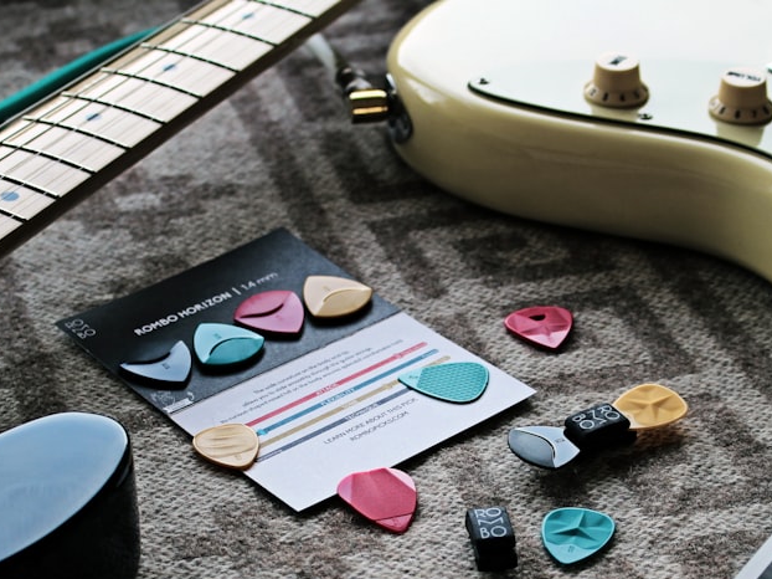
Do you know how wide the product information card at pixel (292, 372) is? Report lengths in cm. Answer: For the product information card at pixel (292, 372), the width is 8.4 centimetres.
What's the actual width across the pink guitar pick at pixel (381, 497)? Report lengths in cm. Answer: Edge to edge, the pink guitar pick at pixel (381, 497) spans 2.6 centimetres.
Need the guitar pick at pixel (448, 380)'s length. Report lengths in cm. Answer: The estimated length of the guitar pick at pixel (448, 380) is 3.2 centimetres.
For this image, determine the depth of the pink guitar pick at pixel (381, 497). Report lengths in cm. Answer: The estimated depth of the pink guitar pick at pixel (381, 497) from the camera is 65.8 centimetres.
